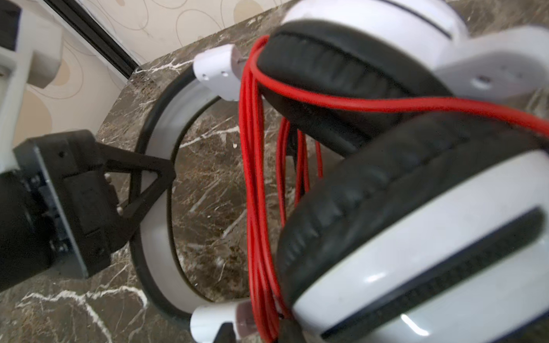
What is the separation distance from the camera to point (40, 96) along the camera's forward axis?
45.4cm

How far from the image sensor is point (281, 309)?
0.324 ft

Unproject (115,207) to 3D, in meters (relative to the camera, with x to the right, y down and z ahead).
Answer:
(-0.084, 0.018, 0.132)

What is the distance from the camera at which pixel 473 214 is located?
6.2 centimetres

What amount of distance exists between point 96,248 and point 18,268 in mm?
35

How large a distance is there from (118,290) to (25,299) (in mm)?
191

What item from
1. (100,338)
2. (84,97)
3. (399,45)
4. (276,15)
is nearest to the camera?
(399,45)

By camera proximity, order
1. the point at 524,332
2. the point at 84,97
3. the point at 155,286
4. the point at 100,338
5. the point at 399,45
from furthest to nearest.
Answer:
the point at 84,97 > the point at 100,338 > the point at 155,286 > the point at 524,332 > the point at 399,45

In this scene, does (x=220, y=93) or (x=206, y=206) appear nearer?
(x=220, y=93)

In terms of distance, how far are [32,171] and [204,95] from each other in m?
0.117

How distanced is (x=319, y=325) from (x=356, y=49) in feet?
0.268

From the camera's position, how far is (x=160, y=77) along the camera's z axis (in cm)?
44.9

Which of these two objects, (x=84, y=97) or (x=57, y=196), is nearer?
(x=57, y=196)

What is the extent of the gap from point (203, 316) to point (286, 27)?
0.137 m

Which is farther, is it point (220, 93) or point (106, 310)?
point (106, 310)

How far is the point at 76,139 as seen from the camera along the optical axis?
12.1cm

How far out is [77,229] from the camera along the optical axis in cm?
11.2

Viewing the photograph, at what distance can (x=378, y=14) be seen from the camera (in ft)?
0.304

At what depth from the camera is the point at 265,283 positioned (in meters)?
0.099

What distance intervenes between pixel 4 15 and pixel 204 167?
6.73 inches

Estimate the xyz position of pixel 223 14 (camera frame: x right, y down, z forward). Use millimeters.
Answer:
(-87, -244, 440)

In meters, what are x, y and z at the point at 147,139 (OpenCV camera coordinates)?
(-0.099, -0.023, 0.197)

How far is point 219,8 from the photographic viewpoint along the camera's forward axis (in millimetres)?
434
